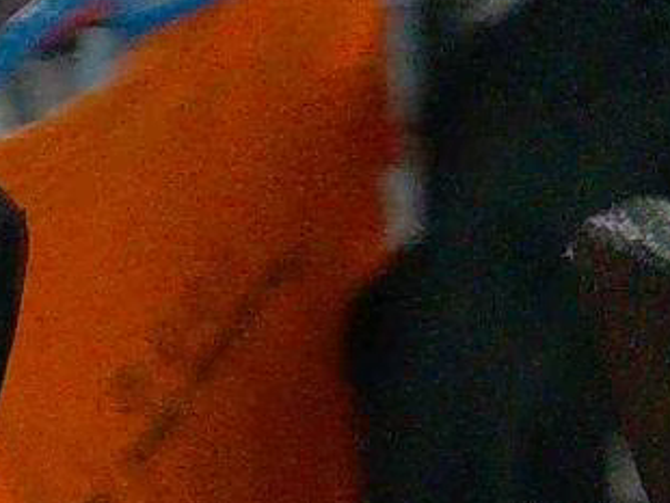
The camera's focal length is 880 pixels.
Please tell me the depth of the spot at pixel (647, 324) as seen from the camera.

0.095 m

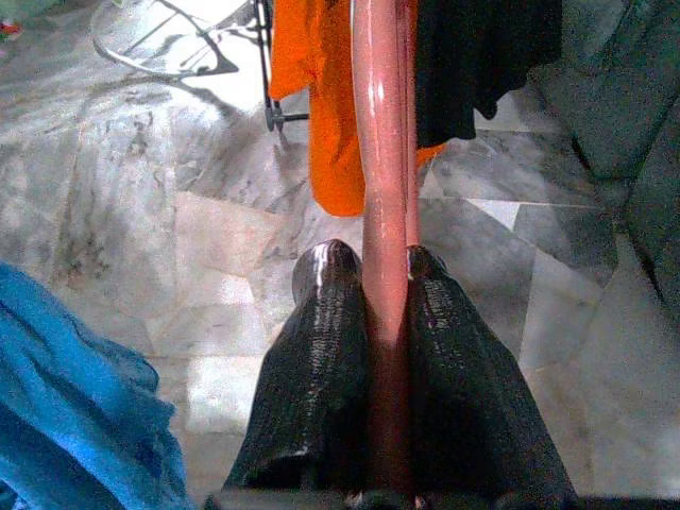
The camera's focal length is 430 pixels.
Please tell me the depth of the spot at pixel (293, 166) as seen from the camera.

1.167 m

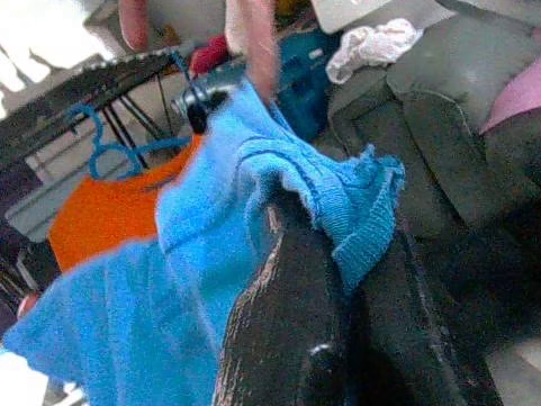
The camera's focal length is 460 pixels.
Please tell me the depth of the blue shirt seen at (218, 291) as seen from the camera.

0.126 m

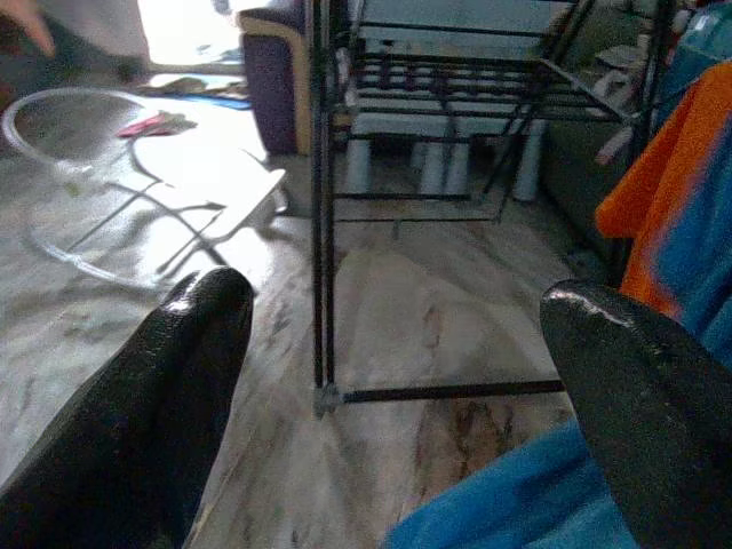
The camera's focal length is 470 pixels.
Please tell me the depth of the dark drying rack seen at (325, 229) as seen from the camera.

0.766 m

